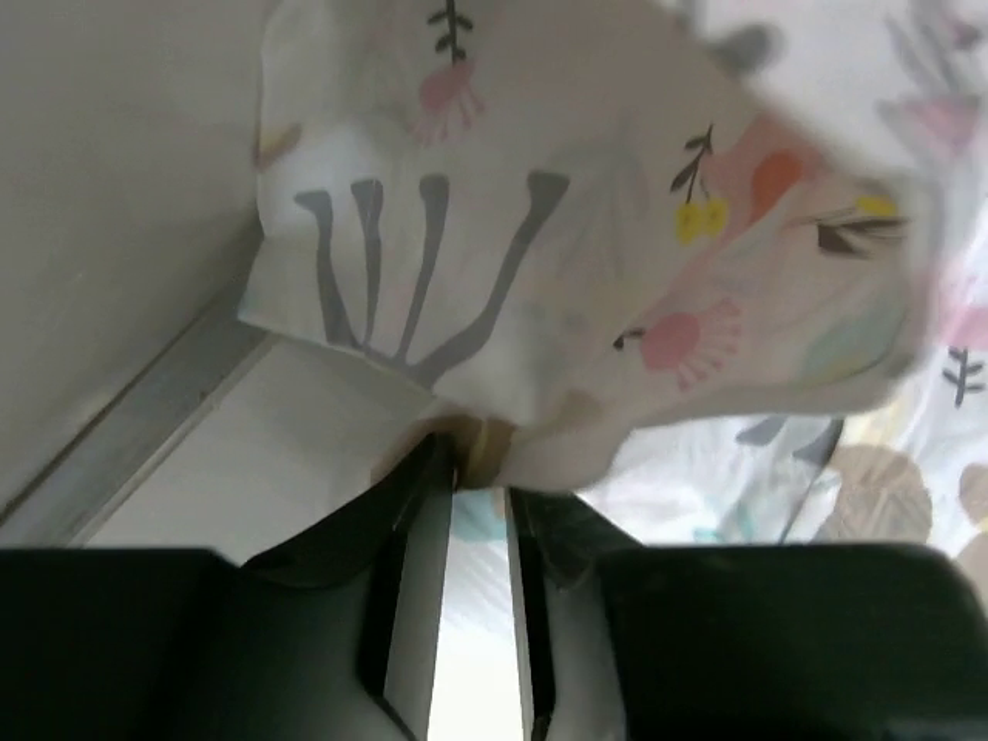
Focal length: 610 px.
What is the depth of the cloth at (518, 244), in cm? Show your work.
Real size ~ 14.4 cm
Edge pixels: (264, 244), (948, 244)
Size in the image = 948 - 264 = 684 px
Depth = focal length * real size / size in the image = 610 * 14.4 / 684 = 12.8 cm
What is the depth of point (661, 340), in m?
0.125
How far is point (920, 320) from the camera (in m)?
0.125
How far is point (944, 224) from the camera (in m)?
0.122
